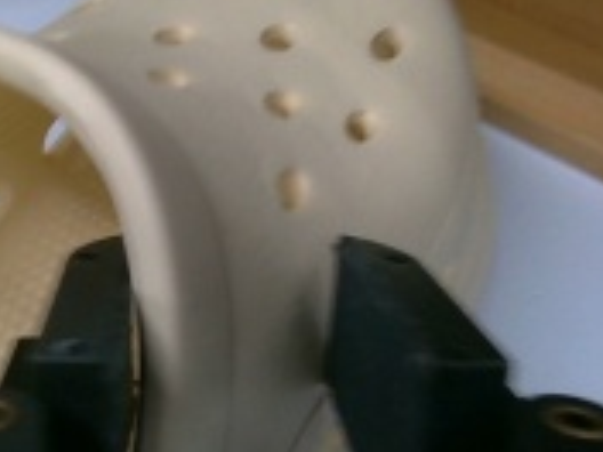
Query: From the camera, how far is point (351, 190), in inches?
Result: Around 5.1 inches.
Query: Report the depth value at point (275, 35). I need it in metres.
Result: Close to 0.156 metres.
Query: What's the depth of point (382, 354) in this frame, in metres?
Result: Looks like 0.083 metres.
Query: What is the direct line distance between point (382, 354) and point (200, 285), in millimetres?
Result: Roughly 22 millimetres in a straight line.
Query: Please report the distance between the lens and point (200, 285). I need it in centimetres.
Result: Point (200, 285) sits about 8.6 centimetres away.
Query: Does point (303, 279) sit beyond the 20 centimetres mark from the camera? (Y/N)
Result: N.
